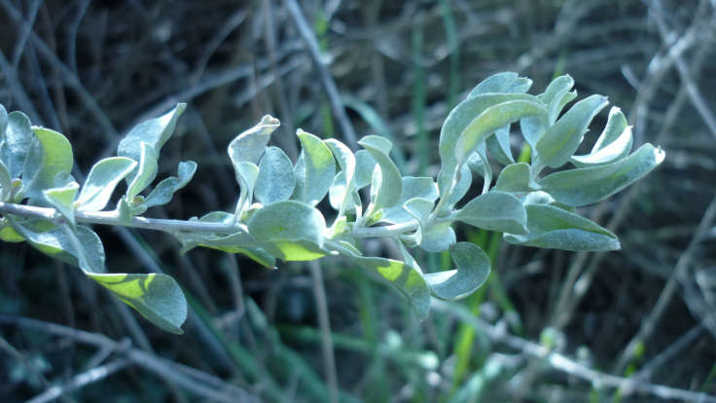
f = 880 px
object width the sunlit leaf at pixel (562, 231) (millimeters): 9
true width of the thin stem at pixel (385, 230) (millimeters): 2
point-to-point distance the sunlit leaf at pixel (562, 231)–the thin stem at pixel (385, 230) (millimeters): 41
